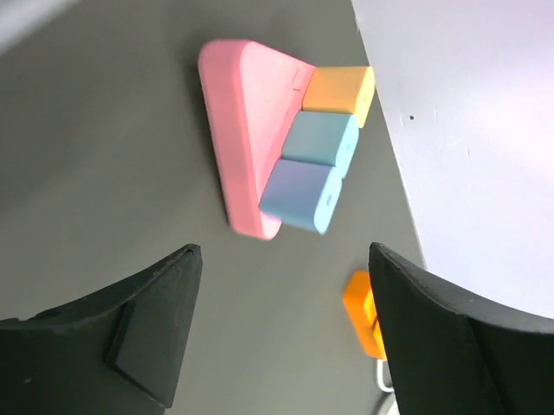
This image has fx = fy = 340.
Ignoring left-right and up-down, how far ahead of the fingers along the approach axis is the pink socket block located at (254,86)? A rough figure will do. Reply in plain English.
The forward offset of the pink socket block located at (254,86) from the gripper's fingertips along the tool axis is 4 in.
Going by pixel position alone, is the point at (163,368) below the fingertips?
Yes.
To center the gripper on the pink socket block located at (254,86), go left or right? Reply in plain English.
Horizontally, the pink socket block located at (254,86) is offset from the gripper to the left.
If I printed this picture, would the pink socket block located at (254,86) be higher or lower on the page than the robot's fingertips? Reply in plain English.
The pink socket block located at (254,86) is higher in the picture.
